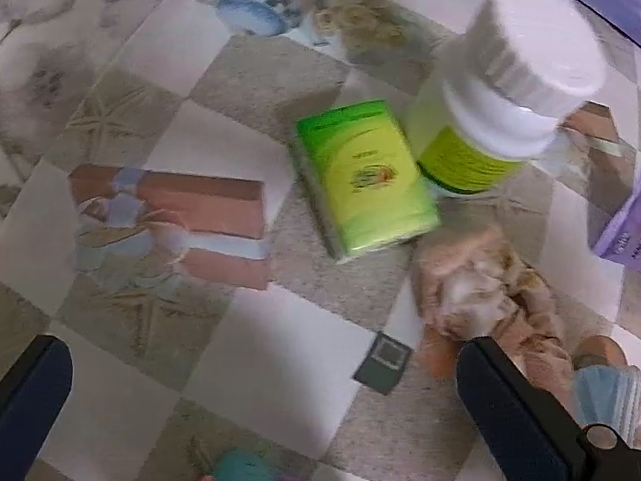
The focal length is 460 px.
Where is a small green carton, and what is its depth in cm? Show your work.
Position in the image: (373, 199)
Opposite edges: (339, 108), (388, 244)
Apparent size = sqrt((388 - 339)^2 + (244 - 108)^2) = 145 px
True size: about 6.3 cm
Distance from the camera = focal length * true size / apparent size = 460 * 6.3 / 145 = 20.0 cm
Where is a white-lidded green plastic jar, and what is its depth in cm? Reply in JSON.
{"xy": [496, 95], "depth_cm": 13.9}
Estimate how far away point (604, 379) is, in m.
0.159
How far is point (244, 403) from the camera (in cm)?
17.9
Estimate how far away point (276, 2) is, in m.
0.245
